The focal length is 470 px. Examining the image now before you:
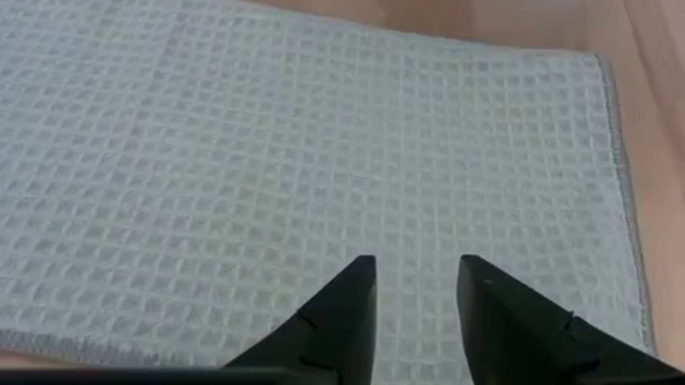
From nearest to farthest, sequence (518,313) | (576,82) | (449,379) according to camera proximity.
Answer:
(518,313)
(449,379)
(576,82)

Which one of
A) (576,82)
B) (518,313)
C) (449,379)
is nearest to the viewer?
(518,313)

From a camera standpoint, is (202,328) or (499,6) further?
(499,6)

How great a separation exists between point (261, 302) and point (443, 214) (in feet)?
0.26

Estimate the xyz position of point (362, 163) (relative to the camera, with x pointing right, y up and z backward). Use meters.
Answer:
(0.009, 0.012, -0.199)

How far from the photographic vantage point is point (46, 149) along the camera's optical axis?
193 millimetres

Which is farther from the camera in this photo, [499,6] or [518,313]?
[499,6]

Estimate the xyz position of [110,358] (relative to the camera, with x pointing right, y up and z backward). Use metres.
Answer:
(-0.072, -0.051, -0.148)

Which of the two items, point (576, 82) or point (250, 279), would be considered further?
point (576, 82)

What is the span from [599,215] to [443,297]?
0.08 meters

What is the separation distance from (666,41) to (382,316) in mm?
249

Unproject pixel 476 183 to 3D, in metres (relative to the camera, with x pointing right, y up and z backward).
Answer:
(0.058, 0.004, -0.197)

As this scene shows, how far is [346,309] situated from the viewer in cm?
7.5

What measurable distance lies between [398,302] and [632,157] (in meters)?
0.14

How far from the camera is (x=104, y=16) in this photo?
0.24 m

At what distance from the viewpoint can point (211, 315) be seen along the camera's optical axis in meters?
0.16

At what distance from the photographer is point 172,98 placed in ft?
0.70

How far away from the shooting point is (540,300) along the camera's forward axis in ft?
0.25

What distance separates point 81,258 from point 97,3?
15.0 cm

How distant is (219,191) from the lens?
18.6cm

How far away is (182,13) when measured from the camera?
0.817 ft

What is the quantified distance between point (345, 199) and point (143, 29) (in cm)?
14.0

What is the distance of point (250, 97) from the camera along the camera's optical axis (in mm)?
217
